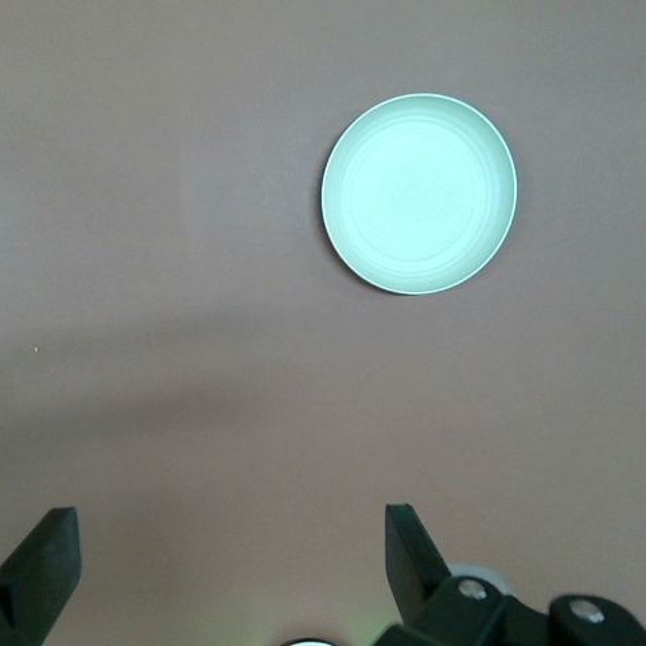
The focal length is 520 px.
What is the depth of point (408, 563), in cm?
12.3
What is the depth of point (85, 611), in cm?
71.1
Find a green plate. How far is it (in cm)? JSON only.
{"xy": [420, 187], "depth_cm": 61.5}
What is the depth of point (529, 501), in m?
0.680
